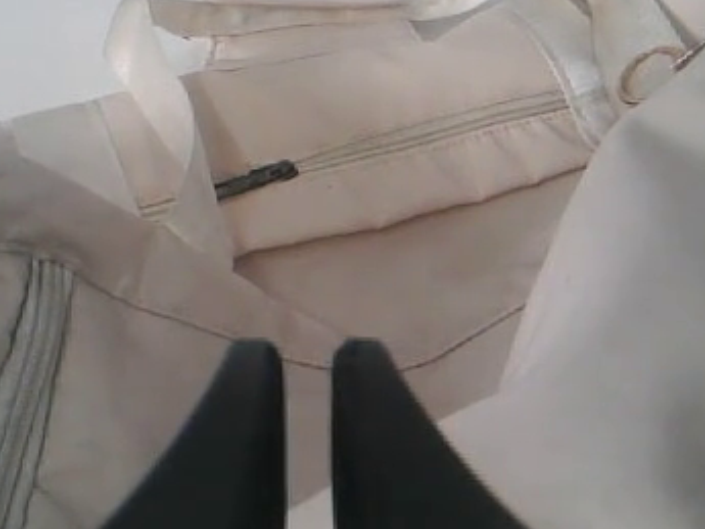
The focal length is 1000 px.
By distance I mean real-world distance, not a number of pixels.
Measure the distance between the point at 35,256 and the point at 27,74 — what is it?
22.6 cm

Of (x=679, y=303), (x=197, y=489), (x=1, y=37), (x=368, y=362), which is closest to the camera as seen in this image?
(x=197, y=489)

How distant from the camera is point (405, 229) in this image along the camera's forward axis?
0.439 metres

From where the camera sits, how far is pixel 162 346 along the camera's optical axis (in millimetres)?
343

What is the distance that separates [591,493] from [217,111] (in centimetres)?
27.1

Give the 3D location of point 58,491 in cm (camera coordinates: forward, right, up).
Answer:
(29.4, -8.4, -6.4)

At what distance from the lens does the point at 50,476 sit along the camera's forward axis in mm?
294

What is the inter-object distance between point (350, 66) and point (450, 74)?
0.047 meters

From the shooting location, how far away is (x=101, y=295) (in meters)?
0.333

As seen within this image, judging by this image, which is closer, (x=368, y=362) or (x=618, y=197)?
(x=368, y=362)

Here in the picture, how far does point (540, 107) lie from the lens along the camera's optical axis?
46.9 centimetres

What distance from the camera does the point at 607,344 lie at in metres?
0.257

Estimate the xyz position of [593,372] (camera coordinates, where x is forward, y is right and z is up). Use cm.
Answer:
(24.8, 5.7, -2.5)

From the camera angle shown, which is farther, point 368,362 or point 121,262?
point 121,262

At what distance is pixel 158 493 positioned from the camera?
0.281 ft

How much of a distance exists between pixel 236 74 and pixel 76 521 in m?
0.234

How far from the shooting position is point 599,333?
0.262 metres
